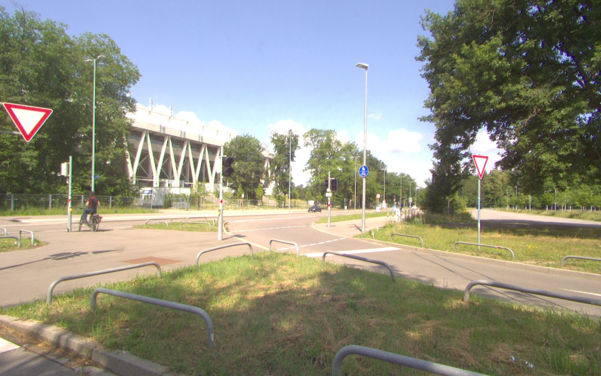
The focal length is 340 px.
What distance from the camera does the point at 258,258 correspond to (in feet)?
26.3

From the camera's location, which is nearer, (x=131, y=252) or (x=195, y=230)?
(x=131, y=252)

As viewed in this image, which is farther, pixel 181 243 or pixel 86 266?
pixel 181 243

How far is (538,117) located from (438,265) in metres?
11.7

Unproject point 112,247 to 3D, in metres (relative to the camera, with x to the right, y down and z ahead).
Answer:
(-5.84, 1.76, 10.39)

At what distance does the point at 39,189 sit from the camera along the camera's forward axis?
1501 inches

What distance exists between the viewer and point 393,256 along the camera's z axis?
10299 millimetres

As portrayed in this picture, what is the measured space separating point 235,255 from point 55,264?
13.6 feet

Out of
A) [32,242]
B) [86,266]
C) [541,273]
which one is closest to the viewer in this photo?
[86,266]

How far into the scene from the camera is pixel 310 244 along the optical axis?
12.5 m

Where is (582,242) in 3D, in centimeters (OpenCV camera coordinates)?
(1121, 211, 1382)

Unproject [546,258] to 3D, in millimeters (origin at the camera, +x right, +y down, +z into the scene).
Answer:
(6806, 1880, 9582)

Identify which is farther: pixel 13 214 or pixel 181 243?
pixel 13 214

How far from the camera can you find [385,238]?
587 inches

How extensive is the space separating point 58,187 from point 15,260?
37.9 m

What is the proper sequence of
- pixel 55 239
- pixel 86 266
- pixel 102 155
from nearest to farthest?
pixel 86 266
pixel 55 239
pixel 102 155

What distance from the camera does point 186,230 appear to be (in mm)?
17054

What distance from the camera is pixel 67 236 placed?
1306cm

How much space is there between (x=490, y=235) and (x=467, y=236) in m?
1.60

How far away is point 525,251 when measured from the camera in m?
10.9

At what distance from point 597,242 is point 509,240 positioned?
312 centimetres

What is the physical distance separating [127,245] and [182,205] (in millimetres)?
52590

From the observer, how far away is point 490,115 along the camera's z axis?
18.3 meters
